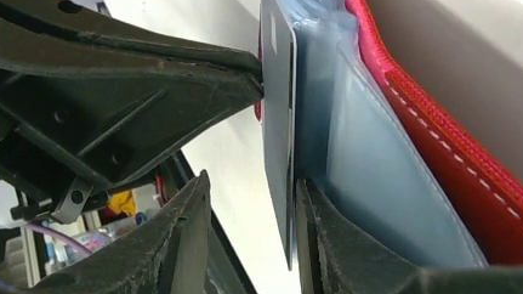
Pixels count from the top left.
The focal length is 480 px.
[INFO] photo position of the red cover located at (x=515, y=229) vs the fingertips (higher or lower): Lower.
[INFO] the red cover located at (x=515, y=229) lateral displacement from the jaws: 0.047 m to the right.
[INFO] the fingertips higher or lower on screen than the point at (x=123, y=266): Higher.
